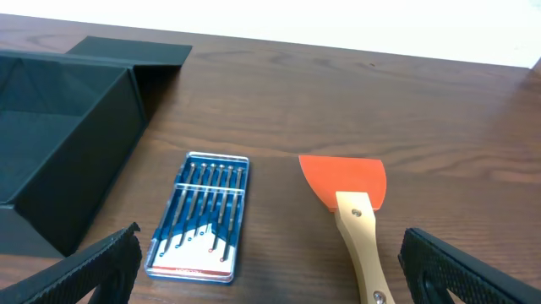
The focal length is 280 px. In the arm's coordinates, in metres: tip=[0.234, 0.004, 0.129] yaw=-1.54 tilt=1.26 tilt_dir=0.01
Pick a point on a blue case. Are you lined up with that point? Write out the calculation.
Blue case: at (201, 214)
Where the gripper would land if lowered straight down: below the image
Gap right in the image ≈ -0.057 m
Gap up in the image ≈ 0.106 m
Image right, in the arm's axes = (cos(yaw), sin(yaw)) = (cos(-1.54), sin(-1.54)) = (0.031, -1.000)
Image up, in the arm's axes = (-sin(yaw), cos(yaw)) = (1.000, 0.031)
Move = gap right · image right + gap up · image up = -0.057 · (0.031, -1.000) + 0.106 · (1.000, 0.031) = (0.104, 0.060) m
Target = tip + move = (0.234, 0.004) + (0.104, 0.060) = (0.338, 0.064) m
Length of the move = √(0.104² + 0.060²) = 0.120 m
Lined up (within 0.02 m)? 0.120 ≥ 0.02, so no
